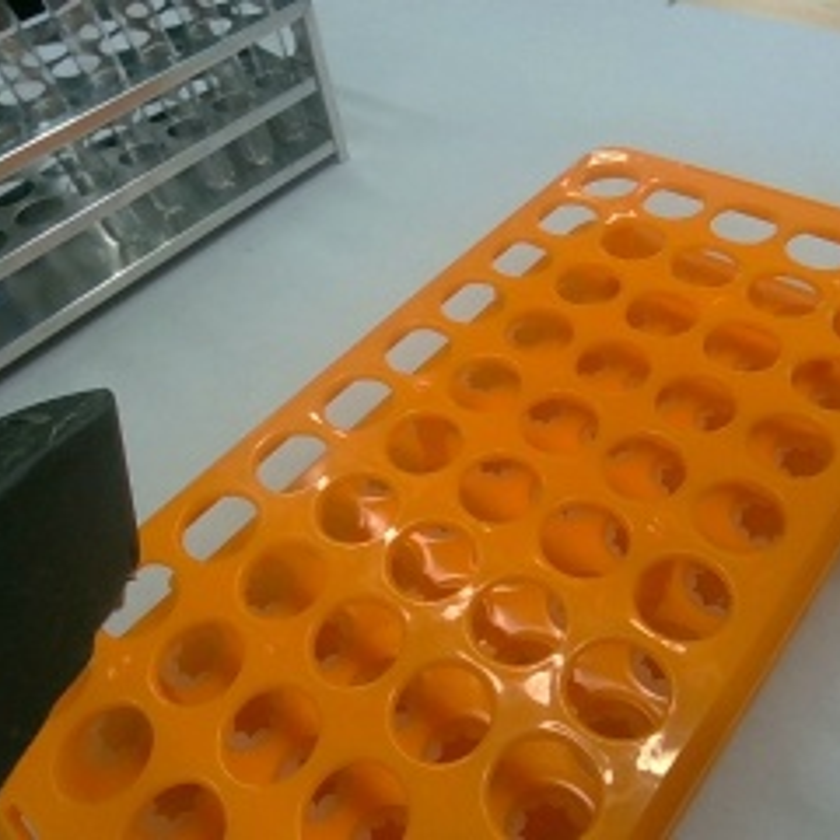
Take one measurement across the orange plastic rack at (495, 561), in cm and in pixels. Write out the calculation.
Actual span ~ 12.2 cm
Edge pixels: (271, 417), (746, 702)
Apparent span = sqrt((746 - 271)**2 + (702 - 417)**2) = 554 px
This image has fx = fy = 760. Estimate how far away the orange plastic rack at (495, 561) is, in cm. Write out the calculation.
Distance from the camera = focal length * actual span / apparent span = 760 * 12.2 / 554 = 16.7 cm
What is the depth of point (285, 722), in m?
0.143
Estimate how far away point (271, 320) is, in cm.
29.0
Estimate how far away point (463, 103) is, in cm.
37.9
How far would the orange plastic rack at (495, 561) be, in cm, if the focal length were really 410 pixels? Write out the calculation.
Distance from the camera = focal length * actual span / apparent span = 410 * 12.2 / 554 = 9.0 cm
